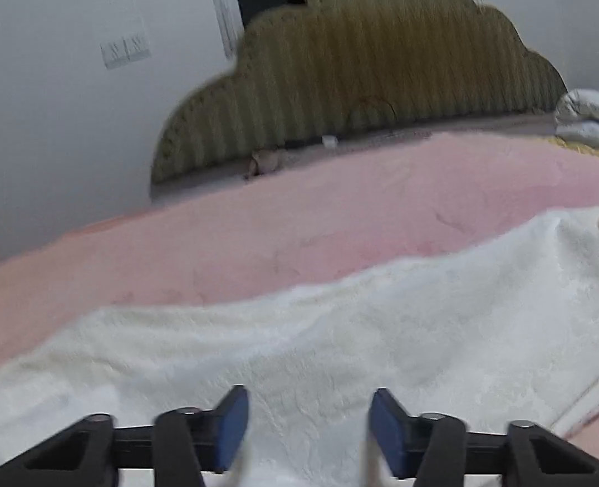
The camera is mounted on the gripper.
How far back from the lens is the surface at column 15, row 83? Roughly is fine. 121 centimeters
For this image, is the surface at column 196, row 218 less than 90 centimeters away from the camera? Yes
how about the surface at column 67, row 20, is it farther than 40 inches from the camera Yes
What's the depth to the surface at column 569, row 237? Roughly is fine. 25 centimeters
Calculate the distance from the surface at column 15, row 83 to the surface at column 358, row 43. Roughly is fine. 134 centimeters
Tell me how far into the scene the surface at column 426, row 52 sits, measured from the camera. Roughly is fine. 160 centimeters
